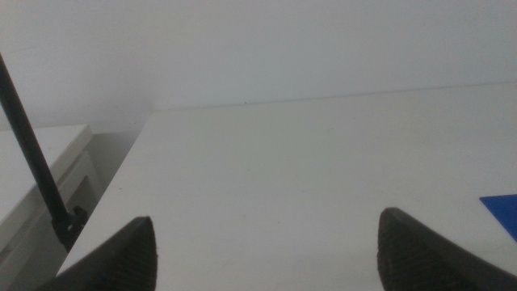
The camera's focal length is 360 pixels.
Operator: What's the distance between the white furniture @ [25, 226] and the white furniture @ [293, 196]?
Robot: 32.3 cm
